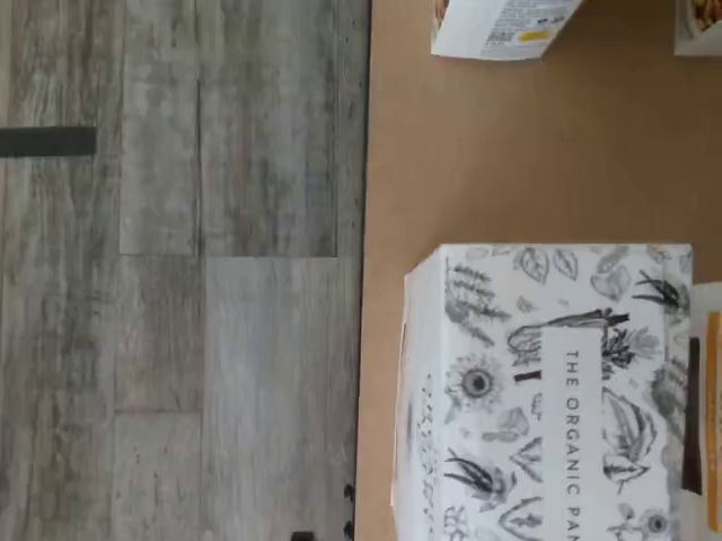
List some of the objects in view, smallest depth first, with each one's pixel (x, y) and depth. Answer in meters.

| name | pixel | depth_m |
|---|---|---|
| white food box | [542, 393] | 0.167 |
| white food box | [485, 29] | 0.315 |

